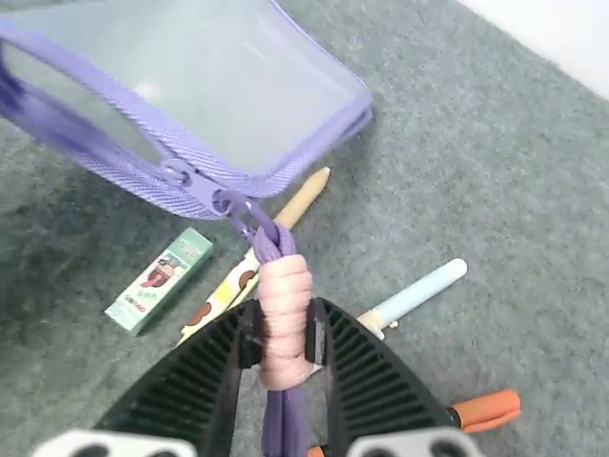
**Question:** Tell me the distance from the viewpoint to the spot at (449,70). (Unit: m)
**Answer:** 0.369

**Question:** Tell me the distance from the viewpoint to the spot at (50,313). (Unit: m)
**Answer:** 0.212

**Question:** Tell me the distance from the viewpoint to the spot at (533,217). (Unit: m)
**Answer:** 0.318

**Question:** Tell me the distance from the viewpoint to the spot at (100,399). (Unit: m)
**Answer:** 0.202

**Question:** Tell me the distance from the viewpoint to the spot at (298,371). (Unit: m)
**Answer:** 0.122

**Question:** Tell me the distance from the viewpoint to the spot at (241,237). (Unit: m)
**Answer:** 0.255

